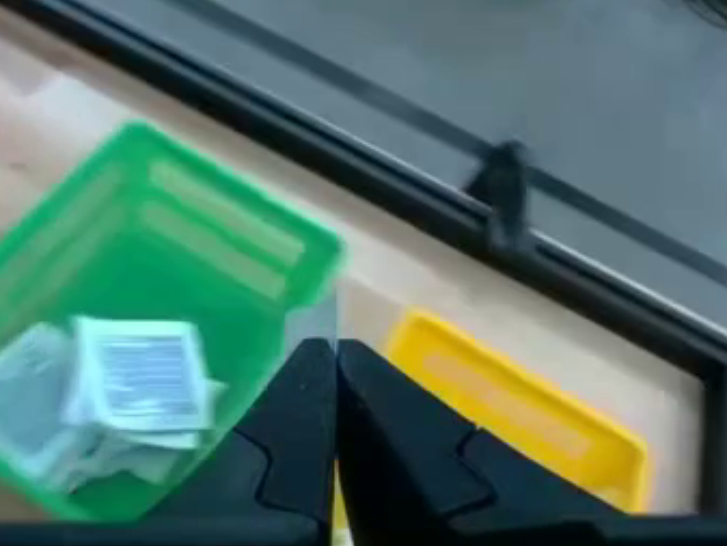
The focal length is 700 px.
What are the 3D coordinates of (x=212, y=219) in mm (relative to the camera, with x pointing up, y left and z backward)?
(24, 69, -314)

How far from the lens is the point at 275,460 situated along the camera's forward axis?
2.70 inches

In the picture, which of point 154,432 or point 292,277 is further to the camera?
point 292,277

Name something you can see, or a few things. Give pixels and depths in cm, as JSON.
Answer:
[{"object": "green bin", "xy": [113, 339], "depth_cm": 27.4}]

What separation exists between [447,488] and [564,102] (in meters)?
2.087

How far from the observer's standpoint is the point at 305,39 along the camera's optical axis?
5.972 feet

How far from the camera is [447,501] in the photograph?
66mm

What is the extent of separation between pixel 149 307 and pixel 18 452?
0.087 meters

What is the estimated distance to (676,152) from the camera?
6.771 ft

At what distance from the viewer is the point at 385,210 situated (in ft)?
1.291

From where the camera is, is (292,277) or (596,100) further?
(596,100)

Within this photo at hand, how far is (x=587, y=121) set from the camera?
79.21 inches

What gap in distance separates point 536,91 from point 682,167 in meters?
0.449

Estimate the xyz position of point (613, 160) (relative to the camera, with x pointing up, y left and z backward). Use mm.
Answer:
(299, -655, -1954)

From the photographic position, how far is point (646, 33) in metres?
2.347

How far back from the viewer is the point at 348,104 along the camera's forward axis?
174.0 centimetres

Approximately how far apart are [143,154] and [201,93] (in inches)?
3.74
